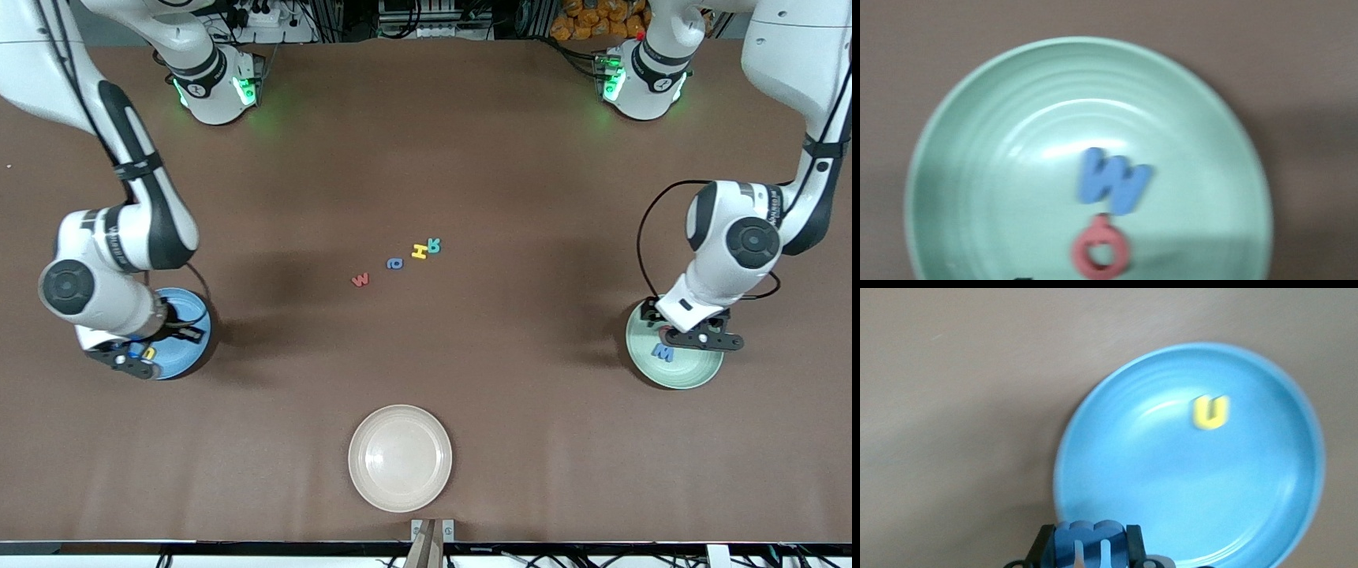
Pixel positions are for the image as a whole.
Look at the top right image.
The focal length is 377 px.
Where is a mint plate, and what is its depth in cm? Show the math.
Location: (969, 136)
Endpoints: (905, 212), (1271, 212)
Size in pixels = 1271 − 905 = 366 px
Real size ≈ 20.0 cm
Distance = focal length × real size ÷ size in pixels = 377 × 20.0 ÷ 366 = 20.6 cm
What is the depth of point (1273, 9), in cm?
20.3
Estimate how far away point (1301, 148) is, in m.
0.207
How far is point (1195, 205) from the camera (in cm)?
21.0
